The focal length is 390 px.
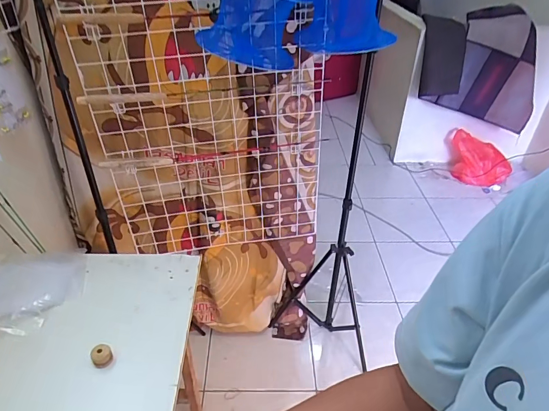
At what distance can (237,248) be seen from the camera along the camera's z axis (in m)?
1.304

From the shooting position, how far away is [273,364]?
1498mm

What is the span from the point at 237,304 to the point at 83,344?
2.421 ft

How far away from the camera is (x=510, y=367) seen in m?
0.227

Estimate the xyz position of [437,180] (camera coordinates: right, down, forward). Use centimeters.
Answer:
(101.9, -16.0, 246.3)

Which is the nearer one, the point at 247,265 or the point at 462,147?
the point at 247,265

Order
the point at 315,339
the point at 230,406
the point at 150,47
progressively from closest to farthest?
1. the point at 150,47
2. the point at 230,406
3. the point at 315,339

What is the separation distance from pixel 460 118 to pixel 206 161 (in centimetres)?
192.0

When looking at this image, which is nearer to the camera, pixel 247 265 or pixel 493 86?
pixel 247 265

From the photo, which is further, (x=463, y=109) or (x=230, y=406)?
(x=463, y=109)

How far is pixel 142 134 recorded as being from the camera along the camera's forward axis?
1.078 meters

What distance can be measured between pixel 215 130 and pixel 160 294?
0.458 meters

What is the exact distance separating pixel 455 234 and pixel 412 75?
107.6 centimetres

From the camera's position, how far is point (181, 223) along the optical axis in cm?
120.0

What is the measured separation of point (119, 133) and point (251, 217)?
468 mm

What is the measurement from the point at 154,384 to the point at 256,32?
804mm

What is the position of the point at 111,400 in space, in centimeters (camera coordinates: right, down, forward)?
(-31.0, 37.1, 73.0)

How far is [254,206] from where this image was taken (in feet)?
4.000

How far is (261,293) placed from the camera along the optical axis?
1.468 metres

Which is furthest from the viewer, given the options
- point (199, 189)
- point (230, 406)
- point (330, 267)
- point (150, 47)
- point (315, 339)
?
point (330, 267)

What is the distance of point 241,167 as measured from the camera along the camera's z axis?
1.121 metres

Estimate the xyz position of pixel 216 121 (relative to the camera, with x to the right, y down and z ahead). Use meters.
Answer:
(-0.156, -0.225, 1.029)

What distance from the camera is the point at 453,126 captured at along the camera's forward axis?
2.488 meters
